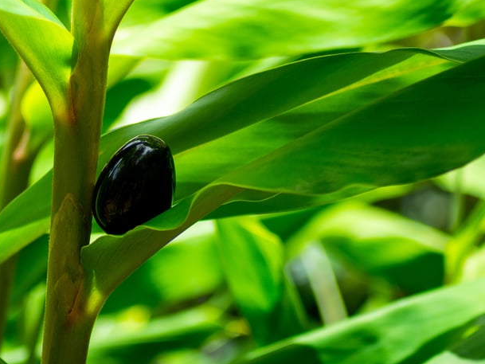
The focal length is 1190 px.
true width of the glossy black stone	2.5 cm
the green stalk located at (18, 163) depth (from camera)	52.8 cm
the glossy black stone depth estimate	38.1 cm
